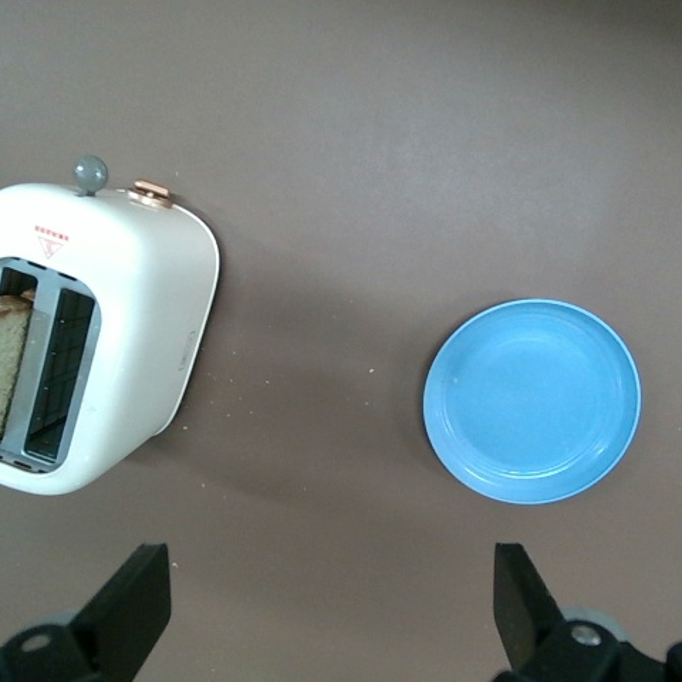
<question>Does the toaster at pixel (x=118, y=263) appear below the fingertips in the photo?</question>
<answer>No</answer>
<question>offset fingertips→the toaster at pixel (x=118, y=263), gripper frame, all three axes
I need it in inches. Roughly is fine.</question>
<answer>Left: 6 inches; up: 4 inches; forward: 8 inches</answer>
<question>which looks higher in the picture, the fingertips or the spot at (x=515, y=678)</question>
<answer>The fingertips</answer>
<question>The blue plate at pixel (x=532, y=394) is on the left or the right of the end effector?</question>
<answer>Right</answer>
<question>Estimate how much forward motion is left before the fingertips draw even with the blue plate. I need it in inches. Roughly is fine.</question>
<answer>14 inches</answer>
